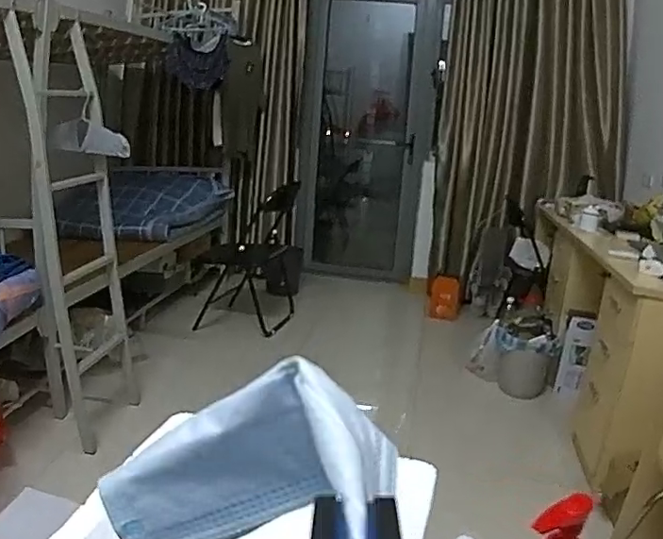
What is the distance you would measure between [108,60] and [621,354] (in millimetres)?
3200

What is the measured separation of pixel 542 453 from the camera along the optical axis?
6.506ft

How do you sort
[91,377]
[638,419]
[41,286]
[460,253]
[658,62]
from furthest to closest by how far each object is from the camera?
1. [460,253]
2. [658,62]
3. [91,377]
4. [41,286]
5. [638,419]

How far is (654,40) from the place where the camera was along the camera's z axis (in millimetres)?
2825

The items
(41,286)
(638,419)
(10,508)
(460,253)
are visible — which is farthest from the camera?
(460,253)

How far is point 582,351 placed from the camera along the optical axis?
93.12 inches

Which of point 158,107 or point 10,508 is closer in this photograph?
point 10,508

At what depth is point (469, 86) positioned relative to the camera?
346.6 centimetres

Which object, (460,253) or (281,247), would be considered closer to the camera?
(281,247)

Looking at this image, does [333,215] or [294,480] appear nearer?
[294,480]

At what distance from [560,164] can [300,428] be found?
368.0cm

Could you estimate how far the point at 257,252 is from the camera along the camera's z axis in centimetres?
311.5

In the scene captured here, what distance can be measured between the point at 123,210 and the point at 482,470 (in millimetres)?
2357

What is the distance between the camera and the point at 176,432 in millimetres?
177

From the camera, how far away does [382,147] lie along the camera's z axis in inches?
151.58

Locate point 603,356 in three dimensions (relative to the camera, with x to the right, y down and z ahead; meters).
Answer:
(0.939, 0.276, 1.832)

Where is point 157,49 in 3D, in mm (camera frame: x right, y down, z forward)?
(-917, -1191, 2829)

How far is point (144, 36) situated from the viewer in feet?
7.852

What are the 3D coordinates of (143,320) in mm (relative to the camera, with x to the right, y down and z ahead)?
(-1020, 255, 3027)

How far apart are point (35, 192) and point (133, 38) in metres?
1.123

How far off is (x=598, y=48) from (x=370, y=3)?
151.6cm

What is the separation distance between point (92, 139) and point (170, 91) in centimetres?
210.1

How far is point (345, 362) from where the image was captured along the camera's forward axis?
2.690 metres
